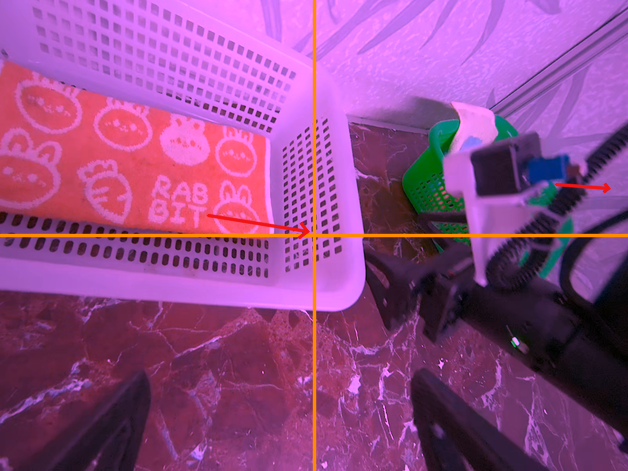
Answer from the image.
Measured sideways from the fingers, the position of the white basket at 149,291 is 7.3 cm left.
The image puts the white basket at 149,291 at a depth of 15.1 cm.
